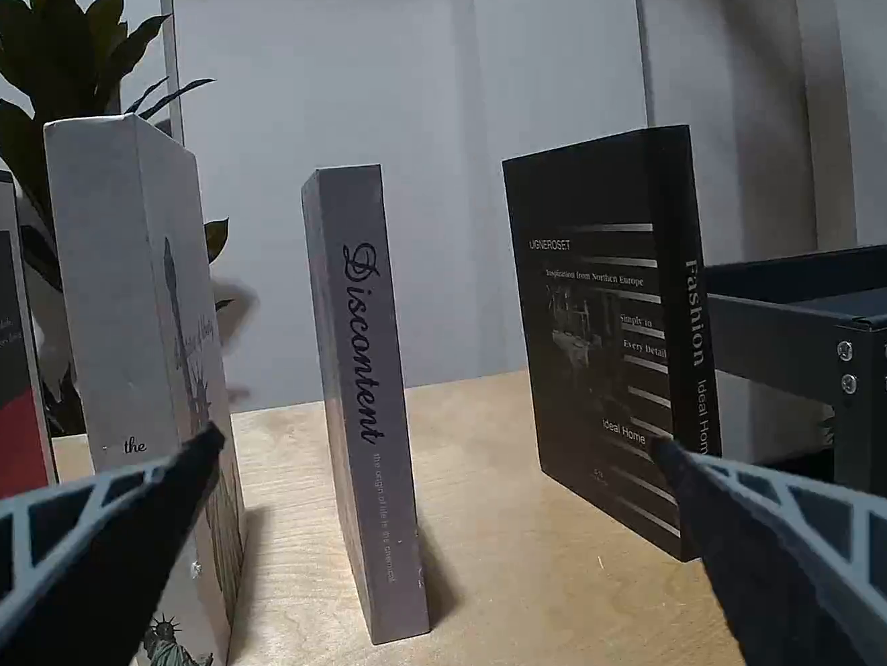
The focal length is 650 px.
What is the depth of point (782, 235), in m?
2.233
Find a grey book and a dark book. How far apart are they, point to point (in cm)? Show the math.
Grey book: at (342, 196), depth ≈ 29.9 cm
Dark book: at (605, 210), depth ≈ 38.6 cm
Offset in the image plane ≈ 14.2 cm
Depth offset = 38.6 - 29.9 = 8.7 cm
Total distance = sqrt(offset in the image plane^2 + depth offset^2) = sqrt(14.2^2 + 8.7^2) = 16.7 cm
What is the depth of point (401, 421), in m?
0.316
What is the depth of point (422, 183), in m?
1.888
